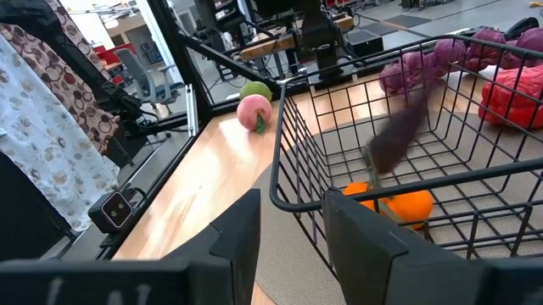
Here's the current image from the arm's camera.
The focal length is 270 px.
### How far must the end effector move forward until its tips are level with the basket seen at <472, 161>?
Roughly 19.8 centimeters.

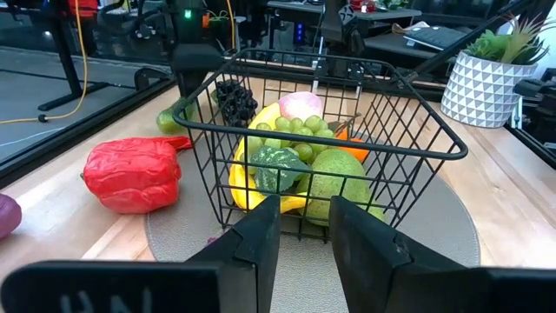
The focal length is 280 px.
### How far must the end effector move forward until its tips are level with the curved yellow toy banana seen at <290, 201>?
Roughly 13.5 centimeters.

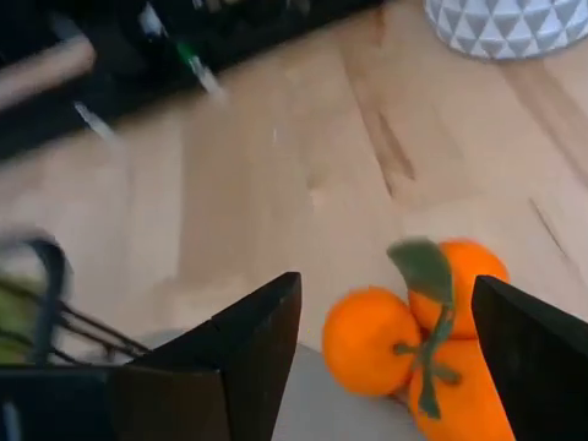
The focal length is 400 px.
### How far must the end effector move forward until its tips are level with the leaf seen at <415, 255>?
Roughly 6.0 centimeters.

